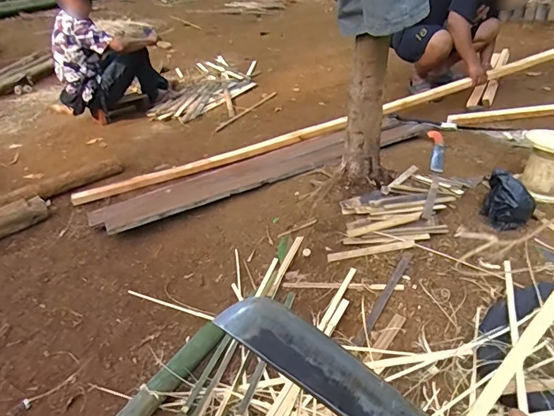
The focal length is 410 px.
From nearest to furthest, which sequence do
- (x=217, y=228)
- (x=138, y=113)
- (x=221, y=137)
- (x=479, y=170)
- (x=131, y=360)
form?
(x=131, y=360) < (x=217, y=228) < (x=479, y=170) < (x=221, y=137) < (x=138, y=113)

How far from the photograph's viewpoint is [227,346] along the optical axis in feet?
3.369

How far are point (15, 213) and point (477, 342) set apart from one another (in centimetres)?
170.8

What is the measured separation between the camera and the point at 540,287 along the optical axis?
3.644ft

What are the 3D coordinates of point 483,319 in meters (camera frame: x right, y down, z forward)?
(0.521, 0.281, 1.033)

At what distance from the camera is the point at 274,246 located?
4.357 ft

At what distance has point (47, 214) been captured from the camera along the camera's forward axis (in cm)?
169.9

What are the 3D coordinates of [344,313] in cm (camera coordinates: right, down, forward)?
(17.5, 27.5, 106.6)

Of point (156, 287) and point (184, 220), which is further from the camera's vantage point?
point (184, 220)

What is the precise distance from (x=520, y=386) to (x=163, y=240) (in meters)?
1.125

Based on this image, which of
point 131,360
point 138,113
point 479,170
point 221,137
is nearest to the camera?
point 131,360

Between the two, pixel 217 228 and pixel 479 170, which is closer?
pixel 217 228

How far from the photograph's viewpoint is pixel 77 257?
1424 millimetres

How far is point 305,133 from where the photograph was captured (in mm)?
2062

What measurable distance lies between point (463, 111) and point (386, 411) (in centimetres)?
233.7

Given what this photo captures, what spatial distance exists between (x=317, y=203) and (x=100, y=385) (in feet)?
2.722

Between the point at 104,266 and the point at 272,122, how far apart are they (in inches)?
53.66

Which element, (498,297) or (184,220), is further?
(184,220)

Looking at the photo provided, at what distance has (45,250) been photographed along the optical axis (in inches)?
61.11

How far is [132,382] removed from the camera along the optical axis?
1005 millimetres

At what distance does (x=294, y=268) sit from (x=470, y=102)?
1.749 meters

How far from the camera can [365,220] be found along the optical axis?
1.276 m

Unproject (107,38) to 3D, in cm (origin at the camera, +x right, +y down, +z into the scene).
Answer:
(-91.8, -91.4, 221.8)
